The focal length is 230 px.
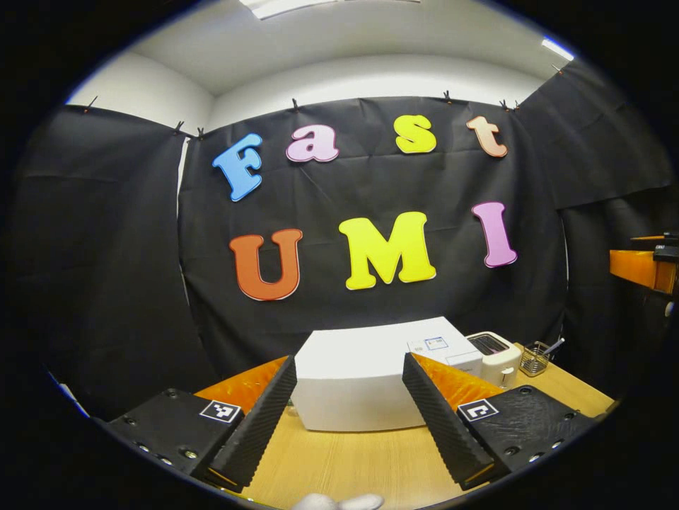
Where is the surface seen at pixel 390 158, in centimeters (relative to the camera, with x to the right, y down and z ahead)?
(21.1, -46.6, 86.0)

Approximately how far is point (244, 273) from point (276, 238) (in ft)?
0.67

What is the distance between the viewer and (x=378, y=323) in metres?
0.80

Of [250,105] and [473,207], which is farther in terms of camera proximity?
[250,105]

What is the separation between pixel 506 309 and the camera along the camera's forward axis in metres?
0.74

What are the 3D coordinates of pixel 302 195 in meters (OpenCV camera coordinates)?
(-0.153, -0.275, 0.882)

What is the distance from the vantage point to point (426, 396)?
0.288 feet

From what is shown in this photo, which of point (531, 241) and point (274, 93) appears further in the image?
point (274, 93)

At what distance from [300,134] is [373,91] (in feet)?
1.68

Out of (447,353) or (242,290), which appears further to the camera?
(242,290)

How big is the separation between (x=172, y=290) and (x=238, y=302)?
0.32m

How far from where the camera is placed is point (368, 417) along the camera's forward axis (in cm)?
35.9

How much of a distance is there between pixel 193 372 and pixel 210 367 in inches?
3.76

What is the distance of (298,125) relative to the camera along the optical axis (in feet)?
2.96

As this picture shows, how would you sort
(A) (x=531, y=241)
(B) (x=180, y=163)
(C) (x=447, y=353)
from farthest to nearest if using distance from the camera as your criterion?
(B) (x=180, y=163)
(A) (x=531, y=241)
(C) (x=447, y=353)

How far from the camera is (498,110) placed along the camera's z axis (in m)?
0.73

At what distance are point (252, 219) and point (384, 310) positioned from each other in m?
0.67

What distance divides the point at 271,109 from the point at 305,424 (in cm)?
146.3

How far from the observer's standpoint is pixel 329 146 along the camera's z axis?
88.6 cm

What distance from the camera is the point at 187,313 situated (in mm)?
796

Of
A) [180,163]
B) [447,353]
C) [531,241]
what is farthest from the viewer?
[180,163]

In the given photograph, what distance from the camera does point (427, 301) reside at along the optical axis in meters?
0.79

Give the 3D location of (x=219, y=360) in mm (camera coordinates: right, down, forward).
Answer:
(-562, 541, 830)
